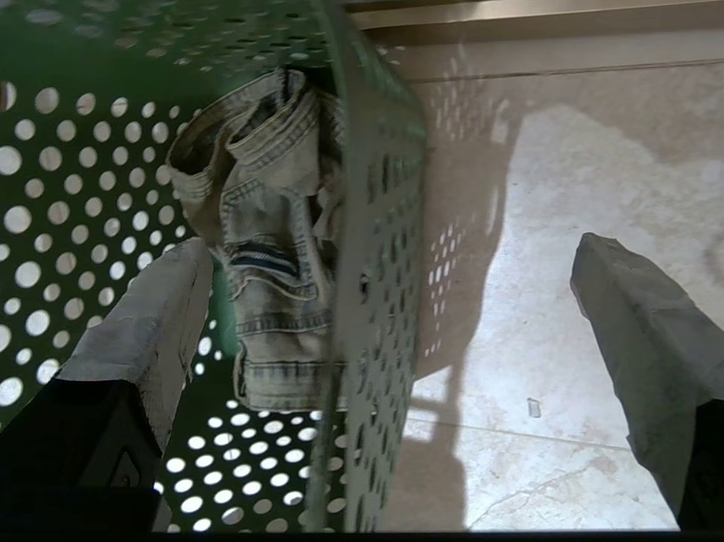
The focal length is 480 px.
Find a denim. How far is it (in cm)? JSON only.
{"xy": [254, 153], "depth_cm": 37.4}
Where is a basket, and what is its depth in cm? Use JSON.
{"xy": [52, 83], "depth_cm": 32.7}
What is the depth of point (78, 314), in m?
0.384
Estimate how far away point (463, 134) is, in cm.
41.8
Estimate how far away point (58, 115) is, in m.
0.353
